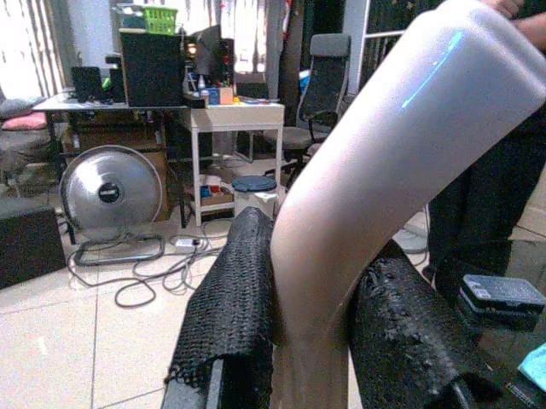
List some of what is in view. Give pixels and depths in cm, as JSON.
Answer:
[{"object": "pale dustpan handle", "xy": [384, 187], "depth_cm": 6.3}]

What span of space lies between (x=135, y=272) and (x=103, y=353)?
16.57 inches

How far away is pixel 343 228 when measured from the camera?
0.065 metres

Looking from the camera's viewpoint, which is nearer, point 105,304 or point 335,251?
point 335,251

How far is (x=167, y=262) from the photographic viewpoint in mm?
1496

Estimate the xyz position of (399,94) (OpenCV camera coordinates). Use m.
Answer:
(0.022, -0.019, 0.061)

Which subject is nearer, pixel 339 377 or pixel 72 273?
pixel 339 377

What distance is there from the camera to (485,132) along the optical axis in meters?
0.063

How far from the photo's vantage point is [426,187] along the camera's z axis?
65 mm

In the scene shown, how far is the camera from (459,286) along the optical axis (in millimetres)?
800

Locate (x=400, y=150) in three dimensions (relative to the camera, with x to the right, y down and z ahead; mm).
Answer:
(23, -9, 61)

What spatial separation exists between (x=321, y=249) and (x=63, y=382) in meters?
1.165

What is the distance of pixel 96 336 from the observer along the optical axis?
3.580 feet

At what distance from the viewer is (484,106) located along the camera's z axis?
0.197 feet

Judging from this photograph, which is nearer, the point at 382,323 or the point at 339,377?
the point at 382,323

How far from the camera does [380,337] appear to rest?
0.061m

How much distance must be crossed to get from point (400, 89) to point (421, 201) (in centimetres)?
2.2
